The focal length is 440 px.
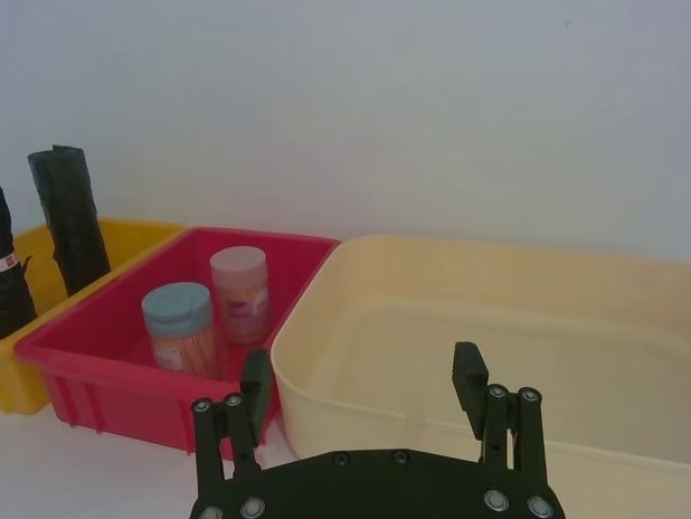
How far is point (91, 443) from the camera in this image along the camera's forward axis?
309 millimetres

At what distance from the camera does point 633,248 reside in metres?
0.451

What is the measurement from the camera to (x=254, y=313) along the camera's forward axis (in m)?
0.390

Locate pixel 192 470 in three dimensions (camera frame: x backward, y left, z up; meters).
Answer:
(-0.296, 0.104, -0.143)

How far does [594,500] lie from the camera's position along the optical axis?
0.747ft

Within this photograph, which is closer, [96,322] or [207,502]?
[207,502]

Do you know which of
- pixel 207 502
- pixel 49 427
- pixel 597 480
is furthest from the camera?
pixel 49 427

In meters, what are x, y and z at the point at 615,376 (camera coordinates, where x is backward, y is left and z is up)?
(-0.378, -0.234, -0.101)

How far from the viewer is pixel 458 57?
415 millimetres

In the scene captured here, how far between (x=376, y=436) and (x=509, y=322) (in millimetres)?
256

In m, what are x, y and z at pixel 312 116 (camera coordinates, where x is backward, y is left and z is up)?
(-0.472, 0.035, 0.153)

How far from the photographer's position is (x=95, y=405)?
0.302 meters

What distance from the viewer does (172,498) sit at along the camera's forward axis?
279mm

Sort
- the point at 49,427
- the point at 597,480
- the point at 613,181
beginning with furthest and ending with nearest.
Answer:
the point at 613,181, the point at 49,427, the point at 597,480

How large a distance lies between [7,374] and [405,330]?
0.322 m

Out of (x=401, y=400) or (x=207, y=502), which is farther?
(x=401, y=400)

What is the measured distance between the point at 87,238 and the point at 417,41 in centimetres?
37.1

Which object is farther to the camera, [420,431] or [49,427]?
[49,427]

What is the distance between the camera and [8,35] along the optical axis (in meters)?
0.500

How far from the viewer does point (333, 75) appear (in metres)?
0.449

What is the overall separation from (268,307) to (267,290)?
1.7cm

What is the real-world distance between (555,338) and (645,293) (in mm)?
97

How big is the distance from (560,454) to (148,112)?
0.521 metres
